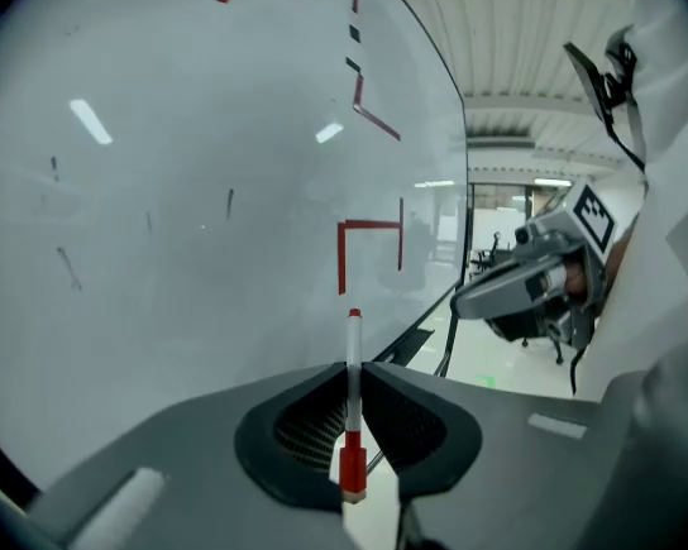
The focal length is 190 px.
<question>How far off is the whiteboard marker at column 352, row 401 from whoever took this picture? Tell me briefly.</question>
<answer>About 103 millimetres.</answer>
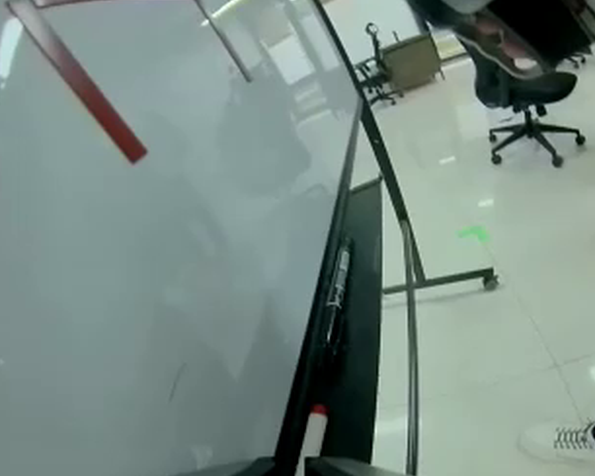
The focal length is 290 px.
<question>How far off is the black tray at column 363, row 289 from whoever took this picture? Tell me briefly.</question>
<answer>About 205 millimetres.</answer>
